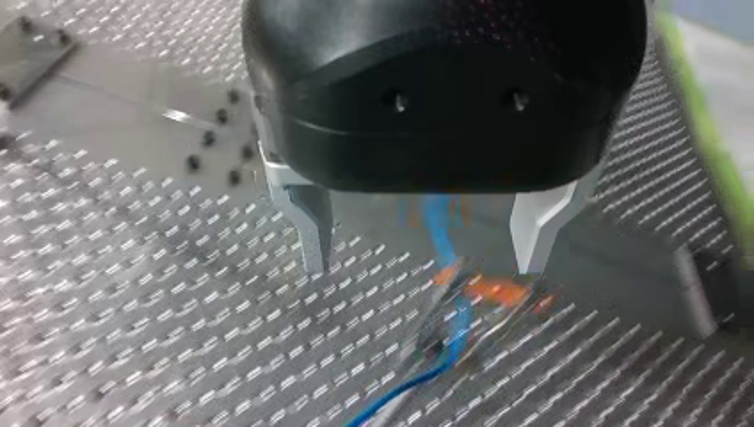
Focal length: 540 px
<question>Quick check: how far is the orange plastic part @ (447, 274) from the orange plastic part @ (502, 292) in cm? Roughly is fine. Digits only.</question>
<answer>5</answer>
